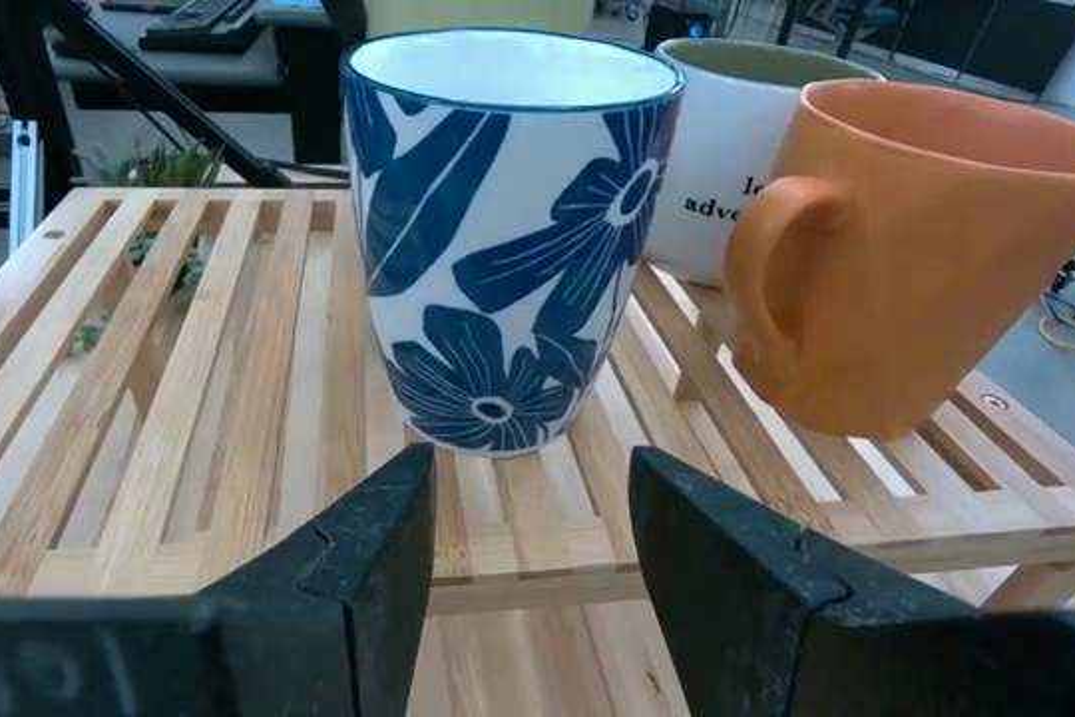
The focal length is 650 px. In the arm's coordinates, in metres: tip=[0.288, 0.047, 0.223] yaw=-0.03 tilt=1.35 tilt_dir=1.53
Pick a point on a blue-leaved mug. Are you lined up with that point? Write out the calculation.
Blue-leaved mug: at (496, 238)
Spot straight below the gripper: (499, 696)
Offset right in the picture ≈ -0.005 m
Offset up in the picture ≈ 0.053 m
Picture right, in the arm's axes = (cos(yaw), sin(yaw)) = (cos(-0.03), sin(-0.03)) = (1.000, -0.030)
Picture up, in the arm's axes = (-sin(yaw), cos(yaw)) = (0.030, 1.000)
Move = offset right · picture right + offset up · picture up = -0.005 · (1.000, -0.030) + 0.053 · (0.030, 1.000) = (-0.003, 0.053) m
Goal = tip + move = (0.288, 0.047) + (-0.003, 0.053) = (0.285, 0.100) m
Length of the move = √((-0.003)² + 0.053²) = 0.053 m
Lined up (within 0.02 m)? 0.053 ≥ 0.02, so no
